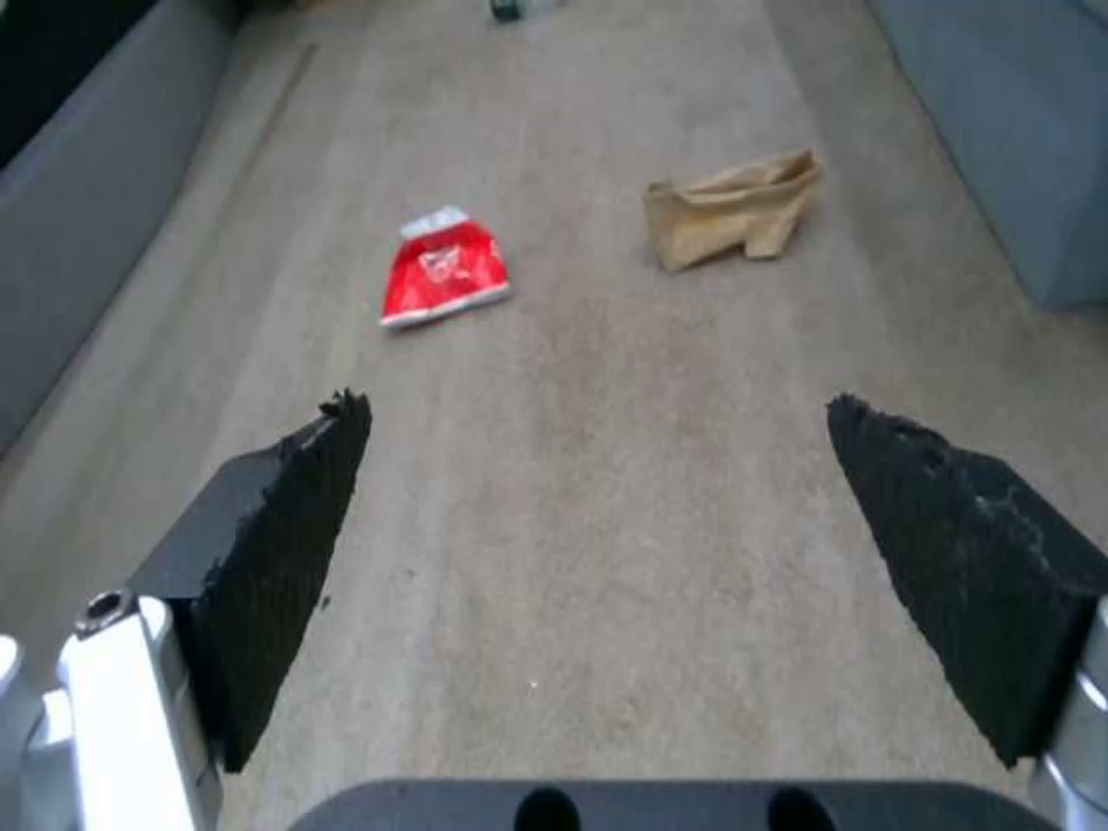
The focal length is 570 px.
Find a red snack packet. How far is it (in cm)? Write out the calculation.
Location: (448, 267)
Edge pixels: (390, 278), (497, 246)
Size in the image = sqrt((497 - 390)^2 + (278 - 246)^2) = 112 px
True size ≈ 14.0 cm
Depth = focal length * true size / size in the image = 570 * 14.0 / 112 = 71.2 cm
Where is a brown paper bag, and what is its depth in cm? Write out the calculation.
Location: (751, 206)
Edge pixels: (649, 234), (811, 199)
Size in the image = sqrt((811 - 649)^2 + (234 - 199)^2) = 166 px
True size ≈ 17.0 cm
Depth = focal length * true size / size in the image = 570 * 17.0 / 166 = 58.4 cm
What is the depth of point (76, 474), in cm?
72.7
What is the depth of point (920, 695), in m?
0.379
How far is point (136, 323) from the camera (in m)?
0.877
